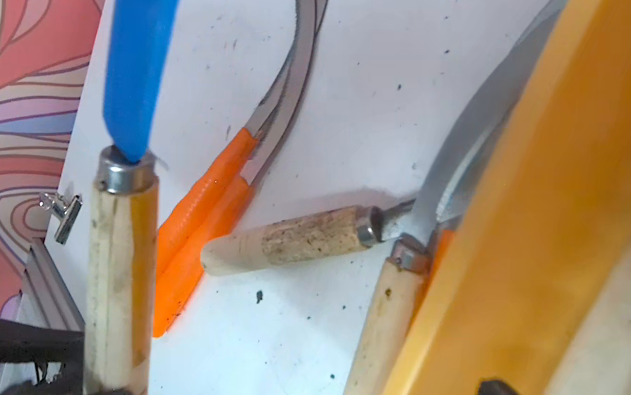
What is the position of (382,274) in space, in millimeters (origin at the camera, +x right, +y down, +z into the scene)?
(29, 32, 231)

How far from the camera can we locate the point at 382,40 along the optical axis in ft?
0.856

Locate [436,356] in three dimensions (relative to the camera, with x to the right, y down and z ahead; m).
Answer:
(0.036, 0.044, 0.157)

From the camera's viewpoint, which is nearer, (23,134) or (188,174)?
(188,174)

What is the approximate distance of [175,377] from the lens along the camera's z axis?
0.361 m

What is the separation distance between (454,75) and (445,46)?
16 mm

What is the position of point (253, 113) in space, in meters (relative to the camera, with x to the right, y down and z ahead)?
(-0.045, -0.056, 0.325)

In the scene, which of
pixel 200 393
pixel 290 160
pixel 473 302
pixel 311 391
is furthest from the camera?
pixel 200 393

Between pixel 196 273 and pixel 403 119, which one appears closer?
pixel 403 119

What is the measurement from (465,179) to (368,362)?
89mm

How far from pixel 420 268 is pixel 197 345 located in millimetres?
194

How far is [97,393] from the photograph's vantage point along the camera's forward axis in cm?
16.3

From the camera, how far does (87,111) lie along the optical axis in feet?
1.760

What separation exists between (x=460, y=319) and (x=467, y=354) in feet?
0.051

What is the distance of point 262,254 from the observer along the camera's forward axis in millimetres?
282

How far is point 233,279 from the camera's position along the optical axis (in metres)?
0.327

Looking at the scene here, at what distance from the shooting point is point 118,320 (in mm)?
153

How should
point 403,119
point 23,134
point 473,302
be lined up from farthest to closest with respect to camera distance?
point 23,134 → point 403,119 → point 473,302

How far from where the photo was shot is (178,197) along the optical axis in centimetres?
38.5

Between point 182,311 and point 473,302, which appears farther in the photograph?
point 182,311

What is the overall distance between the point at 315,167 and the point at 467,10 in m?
0.115

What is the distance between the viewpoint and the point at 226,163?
330 millimetres

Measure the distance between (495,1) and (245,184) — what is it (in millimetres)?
181
